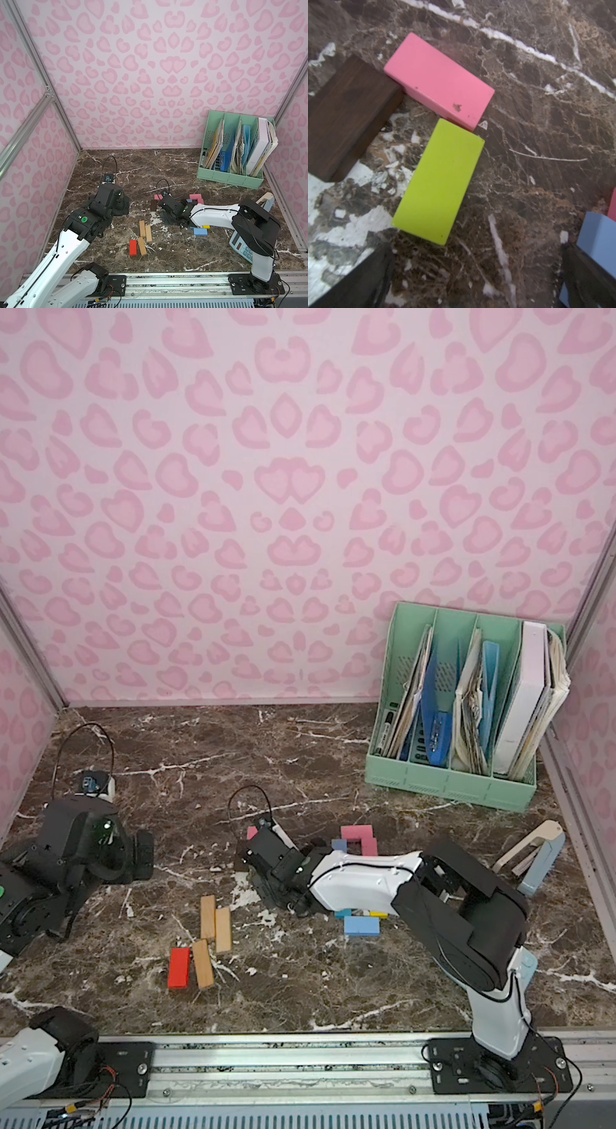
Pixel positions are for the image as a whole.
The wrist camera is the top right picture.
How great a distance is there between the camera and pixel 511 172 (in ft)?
0.392

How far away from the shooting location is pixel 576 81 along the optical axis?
0.455ft

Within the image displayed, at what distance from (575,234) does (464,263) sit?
83 millimetres

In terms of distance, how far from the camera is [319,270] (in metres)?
0.097

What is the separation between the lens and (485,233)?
4.38 inches

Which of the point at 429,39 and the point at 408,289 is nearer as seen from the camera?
the point at 408,289

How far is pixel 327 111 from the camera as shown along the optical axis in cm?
9.3

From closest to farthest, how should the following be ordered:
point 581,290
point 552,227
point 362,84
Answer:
point 581,290 < point 362,84 < point 552,227

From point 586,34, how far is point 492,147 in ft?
0.449

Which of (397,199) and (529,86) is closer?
(397,199)

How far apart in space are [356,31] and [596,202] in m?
0.204

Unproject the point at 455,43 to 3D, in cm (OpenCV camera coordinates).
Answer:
(-0.5, -7.5, 12.6)

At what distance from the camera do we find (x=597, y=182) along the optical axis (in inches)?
5.06

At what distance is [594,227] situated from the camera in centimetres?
11.0

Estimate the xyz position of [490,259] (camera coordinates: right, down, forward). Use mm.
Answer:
(19, 63, 110)

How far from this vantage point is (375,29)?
11.9cm
